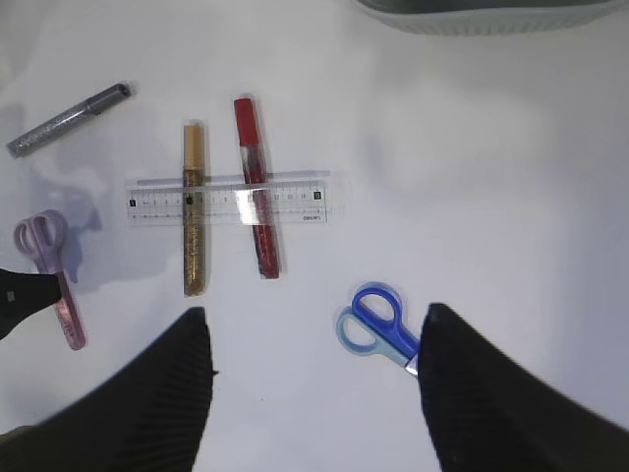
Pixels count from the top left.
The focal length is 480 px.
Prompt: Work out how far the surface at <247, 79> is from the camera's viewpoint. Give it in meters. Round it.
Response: 0.35 m

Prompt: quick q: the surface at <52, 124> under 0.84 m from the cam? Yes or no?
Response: Yes

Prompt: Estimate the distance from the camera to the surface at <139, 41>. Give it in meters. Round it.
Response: 0.37 m

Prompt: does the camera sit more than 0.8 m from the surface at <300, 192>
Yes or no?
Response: No

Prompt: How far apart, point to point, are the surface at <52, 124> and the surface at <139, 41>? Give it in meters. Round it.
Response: 0.10 m

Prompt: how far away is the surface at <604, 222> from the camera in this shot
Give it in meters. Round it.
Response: 0.29 m

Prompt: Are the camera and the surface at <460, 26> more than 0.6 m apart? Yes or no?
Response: No

